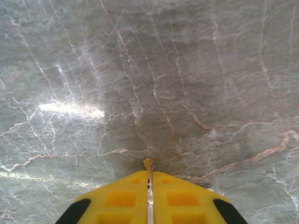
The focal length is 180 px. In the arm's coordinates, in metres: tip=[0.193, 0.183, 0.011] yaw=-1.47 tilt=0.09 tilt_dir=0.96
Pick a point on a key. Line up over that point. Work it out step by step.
Key: at (148, 163)
Where the gripper would land: (151, 178)
Gap right in the image ~ -0.002 m
Gap up in the image ~ 0.009 m
Image right, in the arm's axes = (cos(yaw), sin(yaw)) = (cos(-1.47), sin(-1.47)) = (0.101, -0.995)
Image up, in the arm's axes = (-sin(yaw), cos(yaw)) = (0.995, 0.101)
Move = gap right * image right + gap up * image up = -0.002 * (0.101, -0.995) + 0.009 * (0.995, 0.101) = (0.009, 0.003) m
Goal = tip + move = (0.193, 0.183) + (0.009, 0.003) = (0.202, 0.186) m
Length of the move = sqrt(0.009**2 + 0.003**2) = 0.009 m
Lined up to begin with (within 0.02 m)? 0.009 < 0.02, so yes
